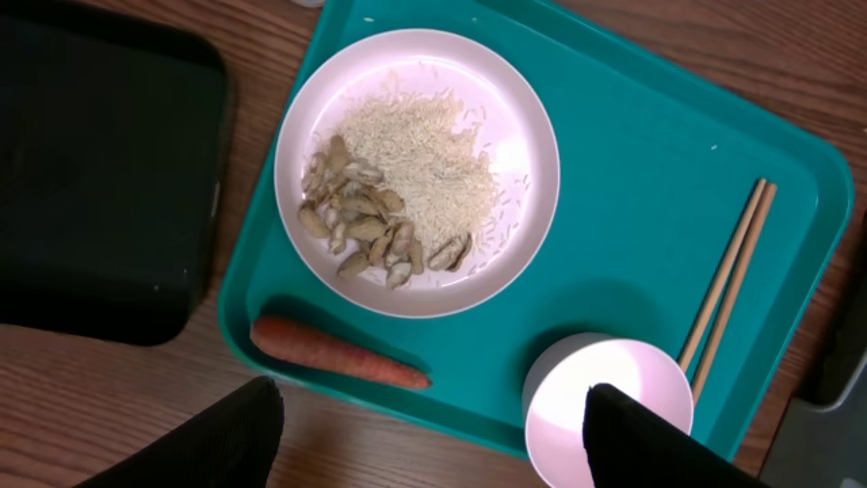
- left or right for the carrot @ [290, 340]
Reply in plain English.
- The carrot lies to the gripper's left.
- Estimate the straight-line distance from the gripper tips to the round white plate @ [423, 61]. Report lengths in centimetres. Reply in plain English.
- From the end effector fingertips to the round white plate @ [423, 61] it is 24.9 cm.
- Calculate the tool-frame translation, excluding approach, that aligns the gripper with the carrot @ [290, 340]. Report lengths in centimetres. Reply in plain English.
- The alignment correction needed for the carrot @ [290, 340] in the end effector's frame is 9.4 cm to the left and 11.0 cm down.
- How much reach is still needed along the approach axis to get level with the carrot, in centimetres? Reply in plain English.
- Depth-wise, along the approach, the carrot lies in front of the fingers by 15.9 cm.
